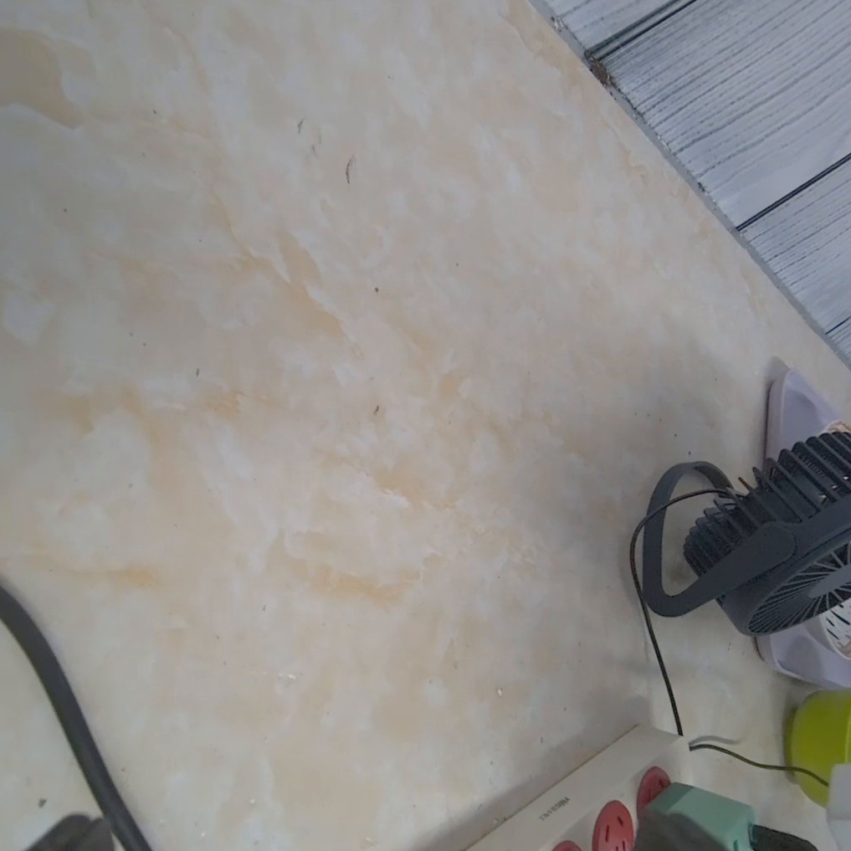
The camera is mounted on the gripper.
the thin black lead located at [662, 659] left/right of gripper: Right
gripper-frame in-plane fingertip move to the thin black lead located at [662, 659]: Right: 0.210 metres, then down: 0.172 metres
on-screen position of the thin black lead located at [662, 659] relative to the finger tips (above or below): Above
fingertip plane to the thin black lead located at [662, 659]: 0.234 metres
